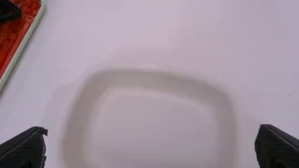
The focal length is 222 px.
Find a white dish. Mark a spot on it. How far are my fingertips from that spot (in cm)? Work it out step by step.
Where the fingertips would meet: at (152, 138), depth ≈ 9.5 cm
White dish: at (138, 74), depth ≈ 27.8 cm
Ahead = object depth − fingertip depth = 27.8 − 9.5 = 18.3 cm
Right of the fingertips ≈ -1.5 cm
Down from the fingertips ≈ -1.3 cm
Straight-line distance = √(ahead² + right² + down²) = √(18.3² + (-1.5)² + (-1.3)²) = 18.4 cm
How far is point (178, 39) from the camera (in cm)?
33.6
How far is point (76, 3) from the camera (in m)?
0.390
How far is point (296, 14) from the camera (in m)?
0.348
